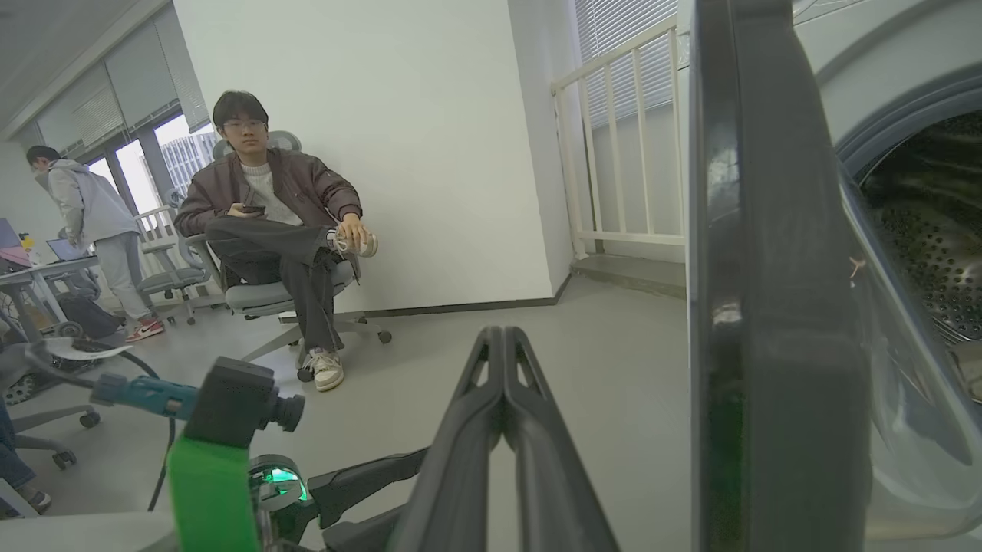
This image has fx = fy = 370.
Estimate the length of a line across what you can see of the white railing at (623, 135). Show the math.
Physical size ≈ 89.4 cm
Edges: (613, 50), (637, 242)
Size in pixels = √((637 − 613)² + (242 − 50)²) = 193 px
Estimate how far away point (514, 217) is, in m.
1.694
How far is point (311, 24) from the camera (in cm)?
157.7
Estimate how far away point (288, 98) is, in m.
1.739
